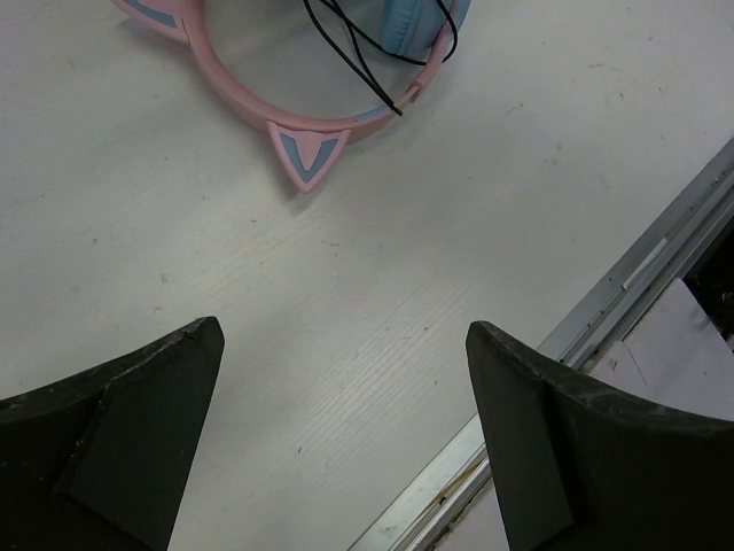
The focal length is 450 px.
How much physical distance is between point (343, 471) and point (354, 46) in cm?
30.6

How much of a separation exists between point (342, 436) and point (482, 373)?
0.180 metres

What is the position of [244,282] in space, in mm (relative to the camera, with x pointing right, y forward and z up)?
(-73, 289, -2)

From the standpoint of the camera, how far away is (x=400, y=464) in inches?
11.64

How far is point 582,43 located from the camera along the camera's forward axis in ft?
1.359

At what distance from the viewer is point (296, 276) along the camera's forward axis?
0.299m

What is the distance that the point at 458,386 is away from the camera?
0.317 m

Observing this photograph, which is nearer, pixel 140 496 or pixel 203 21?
pixel 140 496

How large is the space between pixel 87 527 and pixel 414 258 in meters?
0.267

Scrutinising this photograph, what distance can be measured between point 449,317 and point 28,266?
0.267 meters

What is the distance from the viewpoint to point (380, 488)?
28.9 centimetres

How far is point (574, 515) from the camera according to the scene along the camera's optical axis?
0.248 feet

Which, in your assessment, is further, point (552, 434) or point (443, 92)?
point (443, 92)

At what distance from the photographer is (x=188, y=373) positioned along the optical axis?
125mm

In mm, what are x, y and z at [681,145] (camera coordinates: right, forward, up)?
(310, 426, 129)

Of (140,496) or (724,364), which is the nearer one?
(140,496)

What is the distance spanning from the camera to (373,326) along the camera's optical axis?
0.308m

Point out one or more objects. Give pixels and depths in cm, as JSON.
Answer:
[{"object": "pink headband", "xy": [229, 86], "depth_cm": 28.6}]
